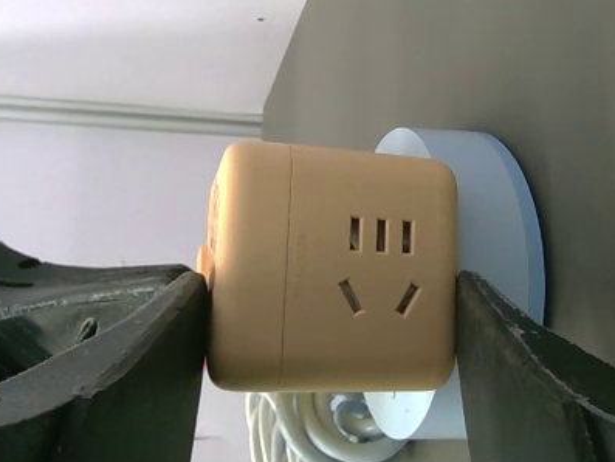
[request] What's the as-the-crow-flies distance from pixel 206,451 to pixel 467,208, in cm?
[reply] Roughly 82.1 cm in a straight line.
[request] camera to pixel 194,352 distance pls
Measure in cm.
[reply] About 12.1 cm.
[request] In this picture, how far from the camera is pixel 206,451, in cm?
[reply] Close to 89.3 cm.
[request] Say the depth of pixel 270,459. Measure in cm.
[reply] 42.2 cm or so.
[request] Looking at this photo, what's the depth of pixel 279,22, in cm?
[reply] 62.9 cm from the camera.
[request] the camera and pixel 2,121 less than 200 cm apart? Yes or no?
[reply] yes
